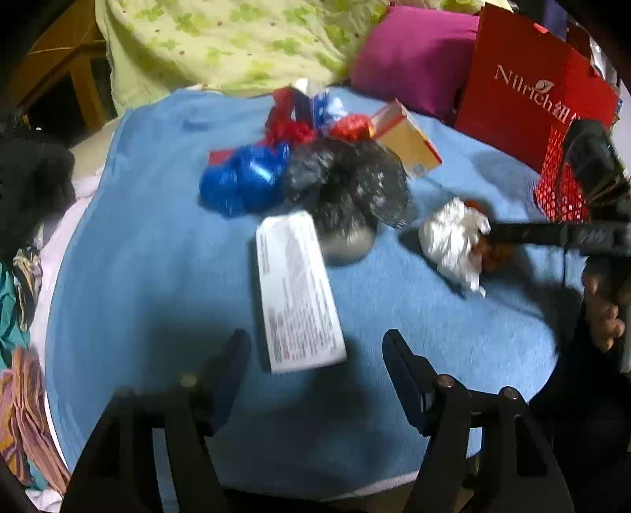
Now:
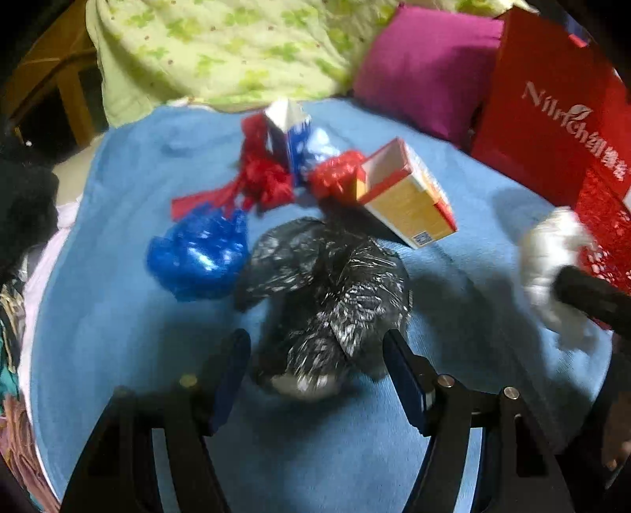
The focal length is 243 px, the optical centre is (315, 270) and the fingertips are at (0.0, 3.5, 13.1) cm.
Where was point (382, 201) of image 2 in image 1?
[387, 138]
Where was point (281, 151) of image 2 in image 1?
[304, 116]
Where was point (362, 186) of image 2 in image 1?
[372, 130]
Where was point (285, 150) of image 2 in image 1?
[310, 113]
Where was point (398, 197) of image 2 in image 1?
[398, 135]
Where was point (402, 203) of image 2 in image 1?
[401, 140]
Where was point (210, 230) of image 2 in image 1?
[264, 154]
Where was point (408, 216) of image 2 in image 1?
[406, 151]
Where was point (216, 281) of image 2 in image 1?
[269, 189]
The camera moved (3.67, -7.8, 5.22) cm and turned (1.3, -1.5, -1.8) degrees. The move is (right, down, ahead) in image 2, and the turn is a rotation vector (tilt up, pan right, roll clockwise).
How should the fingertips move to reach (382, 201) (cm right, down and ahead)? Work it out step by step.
Same point in image 1: (387, 138)
Lens distortion: too large to triangulate
Depth: about 15.5 cm
Right of the camera: about 4.5 cm
Down from the camera: about -4.7 cm
Offset = (right, down, depth) - fingertips = (4.5, -4.7, 15.5) - (0.0, 3.5, 13.1) = (4.5, -8.2, 2.4) cm
Between the fingers? no
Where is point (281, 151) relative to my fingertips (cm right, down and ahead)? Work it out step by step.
Same point in image 1: (304, 116)
Lens distortion: too large to triangulate
Depth: about 21.0 cm
Right of the camera: about -3.2 cm
Down from the camera: about -11.4 cm
Offset = (right, down, depth) - fingertips = (-3.2, -11.4, 21.0) - (0.0, 3.5, 13.1) = (-3.2, -14.9, 7.9) cm
Between the fingers? no
